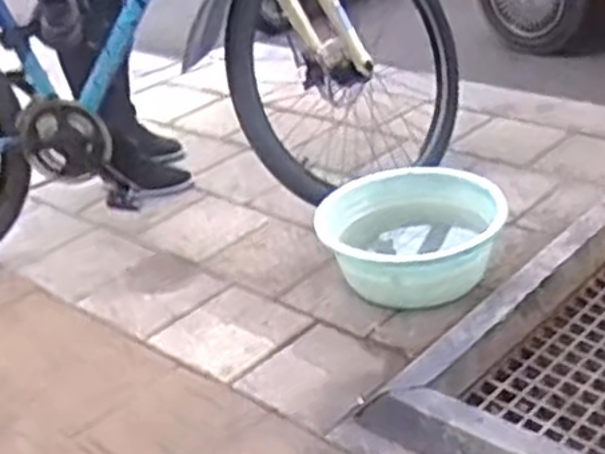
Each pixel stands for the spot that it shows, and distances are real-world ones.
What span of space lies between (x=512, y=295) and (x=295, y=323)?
42.0cm

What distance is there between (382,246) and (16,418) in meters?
1.010

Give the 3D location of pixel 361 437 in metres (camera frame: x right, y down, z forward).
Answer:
(0.095, 0.344, 1.434)

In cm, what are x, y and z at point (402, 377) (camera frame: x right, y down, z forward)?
(17.1, 25.7, 150.4)

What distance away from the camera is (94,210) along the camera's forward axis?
2.238 metres

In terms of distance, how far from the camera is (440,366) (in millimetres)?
1511

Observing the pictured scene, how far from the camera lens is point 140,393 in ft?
5.200

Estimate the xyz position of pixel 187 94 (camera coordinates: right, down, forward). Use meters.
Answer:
(-0.353, -0.410, 2.867)

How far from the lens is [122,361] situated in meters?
1.678

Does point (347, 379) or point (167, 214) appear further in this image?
point (167, 214)

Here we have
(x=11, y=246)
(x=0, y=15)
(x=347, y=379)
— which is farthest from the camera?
(x=11, y=246)

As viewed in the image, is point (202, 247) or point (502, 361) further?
point (202, 247)

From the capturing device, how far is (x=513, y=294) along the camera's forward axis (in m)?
1.653

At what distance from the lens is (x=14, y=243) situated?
2.155m

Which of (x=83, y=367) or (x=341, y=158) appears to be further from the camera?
(x=341, y=158)

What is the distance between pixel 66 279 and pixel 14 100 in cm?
38.8

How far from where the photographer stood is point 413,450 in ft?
4.522

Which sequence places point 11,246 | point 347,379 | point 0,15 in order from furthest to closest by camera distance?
point 11,246
point 0,15
point 347,379

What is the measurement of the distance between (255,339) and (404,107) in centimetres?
72.2

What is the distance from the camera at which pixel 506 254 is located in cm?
189.2

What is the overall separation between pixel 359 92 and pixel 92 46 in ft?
1.839

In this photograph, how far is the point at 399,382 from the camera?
1.498m

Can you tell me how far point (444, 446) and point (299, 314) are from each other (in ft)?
1.614
